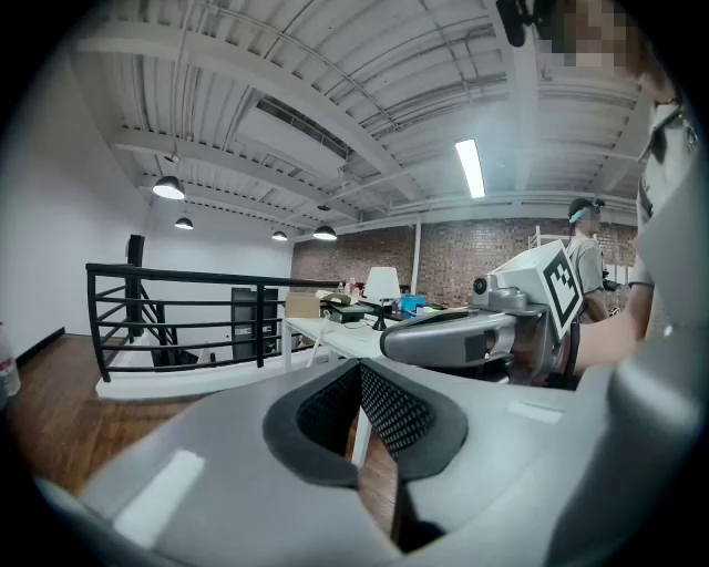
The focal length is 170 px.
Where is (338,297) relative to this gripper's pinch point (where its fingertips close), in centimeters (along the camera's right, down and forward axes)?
(-11.4, 6.6, 95.4)

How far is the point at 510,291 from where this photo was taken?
0.115 m

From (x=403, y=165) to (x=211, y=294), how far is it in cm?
658.0

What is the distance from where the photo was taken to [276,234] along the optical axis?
5.139 m

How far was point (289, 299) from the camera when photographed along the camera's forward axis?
0.998m

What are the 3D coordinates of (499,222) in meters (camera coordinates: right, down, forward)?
(2.628, -1.039, 2.412)

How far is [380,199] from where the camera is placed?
330.4 centimetres

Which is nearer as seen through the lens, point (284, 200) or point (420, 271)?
point (420, 271)

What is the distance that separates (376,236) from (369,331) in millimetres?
3663

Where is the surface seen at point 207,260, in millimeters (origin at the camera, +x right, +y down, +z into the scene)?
(-4892, -600, 4493)

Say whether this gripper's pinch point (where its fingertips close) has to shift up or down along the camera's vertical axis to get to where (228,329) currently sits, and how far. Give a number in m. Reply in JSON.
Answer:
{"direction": "down", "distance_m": 1.828}

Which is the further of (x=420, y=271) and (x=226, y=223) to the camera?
(x=226, y=223)

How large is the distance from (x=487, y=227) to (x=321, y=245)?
16.018 feet

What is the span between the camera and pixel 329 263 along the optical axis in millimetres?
5450

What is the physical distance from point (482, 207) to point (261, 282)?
375.4 centimetres

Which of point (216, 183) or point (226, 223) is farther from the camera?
point (226, 223)

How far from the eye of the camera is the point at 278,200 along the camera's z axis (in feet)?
13.807

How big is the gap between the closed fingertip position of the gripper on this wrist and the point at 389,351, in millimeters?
17

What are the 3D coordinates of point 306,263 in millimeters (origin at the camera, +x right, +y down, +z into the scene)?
(-1912, -624, 6409)

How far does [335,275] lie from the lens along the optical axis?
522.3 centimetres

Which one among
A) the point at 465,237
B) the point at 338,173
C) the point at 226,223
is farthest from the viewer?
the point at 226,223

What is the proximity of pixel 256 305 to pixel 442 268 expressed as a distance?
317.4cm

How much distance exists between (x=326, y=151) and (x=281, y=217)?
137.19 inches

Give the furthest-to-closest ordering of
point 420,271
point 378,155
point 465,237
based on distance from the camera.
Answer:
1. point 420,271
2. point 465,237
3. point 378,155

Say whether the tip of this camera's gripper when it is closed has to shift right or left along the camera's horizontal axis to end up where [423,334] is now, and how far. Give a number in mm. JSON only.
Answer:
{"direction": "right", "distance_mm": 39}

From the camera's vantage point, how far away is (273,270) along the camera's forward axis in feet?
20.989

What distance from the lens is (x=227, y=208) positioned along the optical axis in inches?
184.72
